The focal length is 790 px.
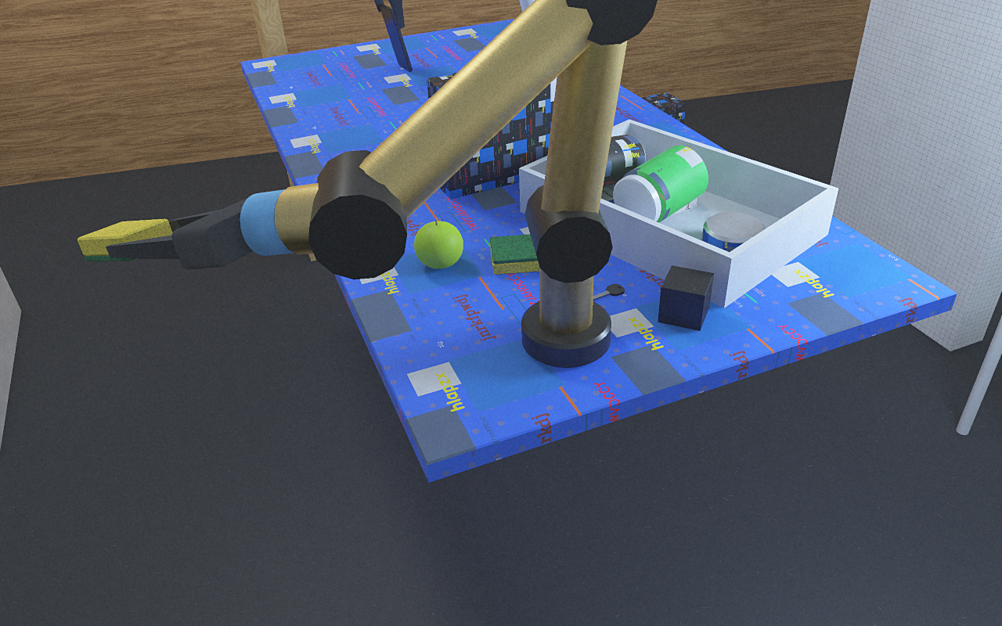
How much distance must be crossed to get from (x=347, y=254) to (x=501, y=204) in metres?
0.625

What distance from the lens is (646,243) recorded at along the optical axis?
1.077 m

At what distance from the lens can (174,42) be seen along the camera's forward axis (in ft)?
10.482

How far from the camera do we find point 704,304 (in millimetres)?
965

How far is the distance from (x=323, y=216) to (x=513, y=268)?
18.72 inches

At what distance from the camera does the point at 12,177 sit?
3.349 m

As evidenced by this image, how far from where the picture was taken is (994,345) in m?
1.808

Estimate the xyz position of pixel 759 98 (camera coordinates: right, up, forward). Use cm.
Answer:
(125.0, 103.8, 383.1)

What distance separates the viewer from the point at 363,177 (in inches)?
26.63

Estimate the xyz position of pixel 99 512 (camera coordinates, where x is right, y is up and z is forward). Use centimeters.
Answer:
(-94.8, -47.2, 187.0)

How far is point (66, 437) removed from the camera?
2.084m

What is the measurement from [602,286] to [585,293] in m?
0.172

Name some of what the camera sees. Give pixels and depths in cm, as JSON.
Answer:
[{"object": "key", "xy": [610, 291], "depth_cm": 105.8}, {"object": "can", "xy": [730, 229], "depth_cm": 110.9}]

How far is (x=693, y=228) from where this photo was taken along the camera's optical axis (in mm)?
1186

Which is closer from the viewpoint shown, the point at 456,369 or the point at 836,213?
the point at 456,369

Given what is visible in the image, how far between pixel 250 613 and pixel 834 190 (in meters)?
1.365

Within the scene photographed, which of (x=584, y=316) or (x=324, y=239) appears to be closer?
(x=324, y=239)

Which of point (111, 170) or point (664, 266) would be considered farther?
point (111, 170)
